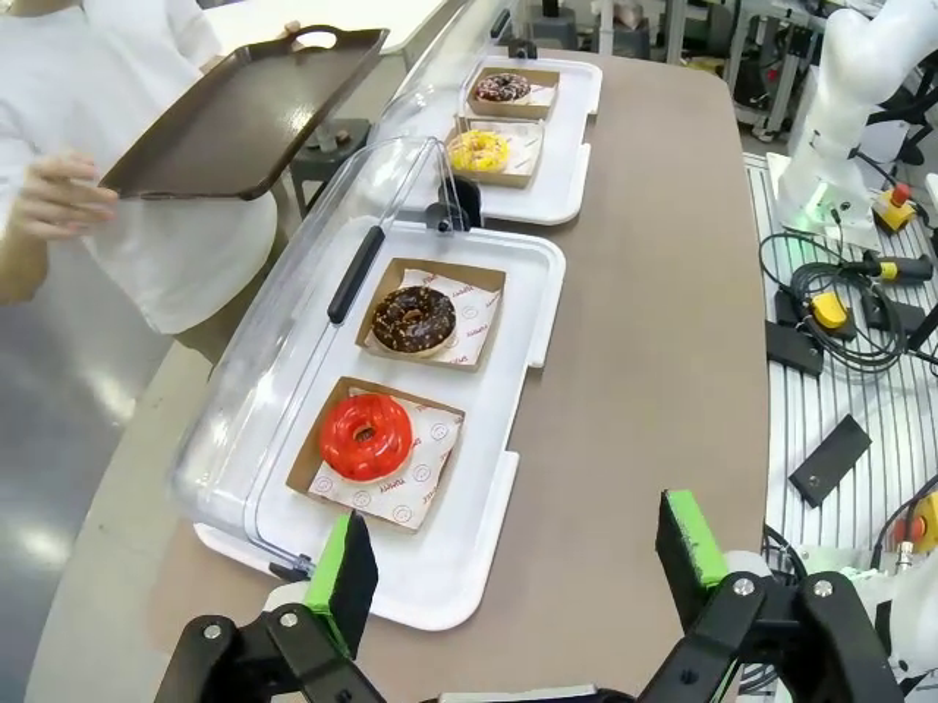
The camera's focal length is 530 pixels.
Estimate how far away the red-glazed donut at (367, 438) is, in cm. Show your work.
Physical span ≈ 9.0 cm
Opposite edges: (320, 437), (411, 437)
Apparent span = 411 − 320 = 91 px
Depth = focal length × physical span ÷ apparent span = 530 × 9.0 ÷ 91 = 52.4 cm
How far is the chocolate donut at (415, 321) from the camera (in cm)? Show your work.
Physical span ≈ 9.0 cm
Opposite edges: (373, 320), (455, 320)
Apparent span = 455 − 373 = 82 px
Depth = focal length × physical span ÷ apparent span = 530 × 9.0 ÷ 82 = 58.2 cm
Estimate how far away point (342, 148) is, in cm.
169.2
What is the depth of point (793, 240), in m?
0.828
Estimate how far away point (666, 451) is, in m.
0.506
